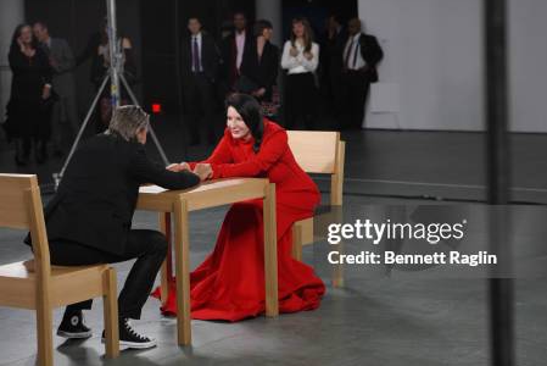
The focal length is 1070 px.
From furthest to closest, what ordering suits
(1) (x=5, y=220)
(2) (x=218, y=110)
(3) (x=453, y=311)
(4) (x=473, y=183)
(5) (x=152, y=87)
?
(2) (x=218, y=110)
(5) (x=152, y=87)
(4) (x=473, y=183)
(3) (x=453, y=311)
(1) (x=5, y=220)

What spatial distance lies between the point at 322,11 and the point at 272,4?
5.15 metres

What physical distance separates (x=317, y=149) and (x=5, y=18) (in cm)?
566

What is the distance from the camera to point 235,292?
16.1ft

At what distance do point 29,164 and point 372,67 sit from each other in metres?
4.77

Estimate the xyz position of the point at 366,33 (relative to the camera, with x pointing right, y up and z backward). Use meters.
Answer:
(1.12, 1.81, -12.97)

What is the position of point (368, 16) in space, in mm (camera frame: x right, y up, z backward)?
(1151, 2014, -12952)

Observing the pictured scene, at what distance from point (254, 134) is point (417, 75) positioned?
7.72 meters

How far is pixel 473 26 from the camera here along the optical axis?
11.9 meters

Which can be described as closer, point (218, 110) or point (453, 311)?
point (453, 311)

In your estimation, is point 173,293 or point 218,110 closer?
point 173,293

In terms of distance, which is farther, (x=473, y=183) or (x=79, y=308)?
(x=473, y=183)

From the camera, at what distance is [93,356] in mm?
4258

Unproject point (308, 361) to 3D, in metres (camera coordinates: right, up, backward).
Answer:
(0.14, -0.68, -4.12)

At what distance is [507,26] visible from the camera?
43.3 inches

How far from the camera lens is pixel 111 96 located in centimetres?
884

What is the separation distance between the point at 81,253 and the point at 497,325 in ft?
10.2

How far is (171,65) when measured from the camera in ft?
33.3

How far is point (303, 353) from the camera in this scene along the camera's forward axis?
13.9 feet

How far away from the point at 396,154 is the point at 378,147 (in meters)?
0.71

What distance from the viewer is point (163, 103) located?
10.2 m

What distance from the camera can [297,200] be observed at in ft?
16.9

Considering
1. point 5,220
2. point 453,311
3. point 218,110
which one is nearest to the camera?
point 5,220
